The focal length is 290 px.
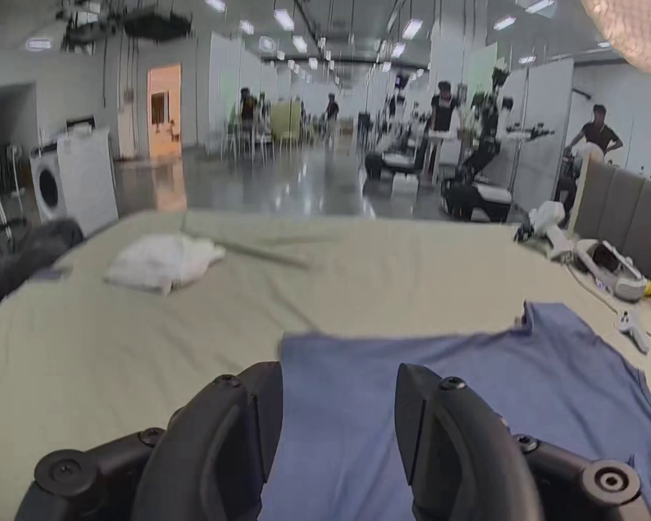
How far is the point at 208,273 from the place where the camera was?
2.168 feet

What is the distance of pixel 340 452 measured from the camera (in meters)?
0.30

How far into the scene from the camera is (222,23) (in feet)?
16.78

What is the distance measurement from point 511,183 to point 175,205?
13.071ft

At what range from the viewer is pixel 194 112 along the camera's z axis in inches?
225.69

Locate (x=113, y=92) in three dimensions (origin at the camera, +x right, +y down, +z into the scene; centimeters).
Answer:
(-489.2, -369.7, 472.6)

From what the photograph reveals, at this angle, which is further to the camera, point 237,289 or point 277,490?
point 237,289

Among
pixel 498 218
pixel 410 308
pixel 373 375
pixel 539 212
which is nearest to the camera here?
pixel 373 375

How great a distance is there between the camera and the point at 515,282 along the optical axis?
0.65m

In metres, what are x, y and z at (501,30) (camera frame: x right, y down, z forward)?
(3.844, -5.074, 4.230)

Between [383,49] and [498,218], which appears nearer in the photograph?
[498,218]

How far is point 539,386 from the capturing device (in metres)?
0.36

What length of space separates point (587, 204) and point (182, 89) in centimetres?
737.5

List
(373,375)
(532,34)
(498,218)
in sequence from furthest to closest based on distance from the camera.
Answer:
1. (532,34)
2. (498,218)
3. (373,375)

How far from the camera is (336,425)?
0.33m

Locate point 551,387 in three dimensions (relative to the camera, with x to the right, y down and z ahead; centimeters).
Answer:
(37.0, 21.8, 35.5)

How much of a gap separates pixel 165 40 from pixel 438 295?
780.4 cm

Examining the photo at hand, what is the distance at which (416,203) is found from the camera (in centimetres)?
296.3

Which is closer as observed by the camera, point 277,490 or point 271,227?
point 277,490

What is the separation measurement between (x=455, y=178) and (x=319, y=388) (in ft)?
8.88

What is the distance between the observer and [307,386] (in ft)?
1.29

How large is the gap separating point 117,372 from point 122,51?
25.065 feet

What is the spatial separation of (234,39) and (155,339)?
758.6 cm
